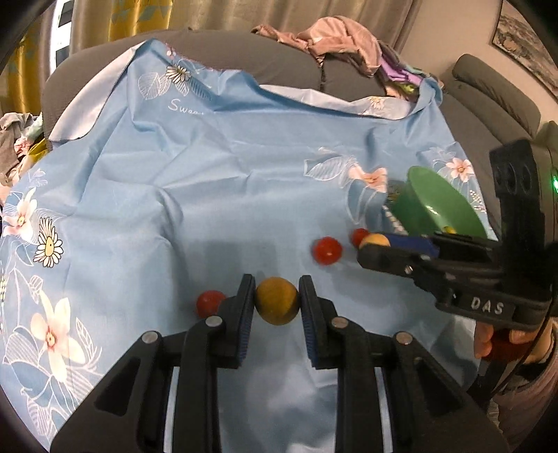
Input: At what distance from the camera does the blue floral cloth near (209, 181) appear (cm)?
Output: About 23.6 cm
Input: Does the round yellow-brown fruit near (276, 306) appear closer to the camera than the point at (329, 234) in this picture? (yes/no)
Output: Yes
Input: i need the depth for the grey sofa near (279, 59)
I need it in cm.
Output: About 42.7 cm
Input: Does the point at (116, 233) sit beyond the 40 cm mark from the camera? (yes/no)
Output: No
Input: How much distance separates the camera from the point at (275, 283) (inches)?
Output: About 4.3 in
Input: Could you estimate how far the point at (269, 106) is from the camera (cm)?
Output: About 47.5 cm
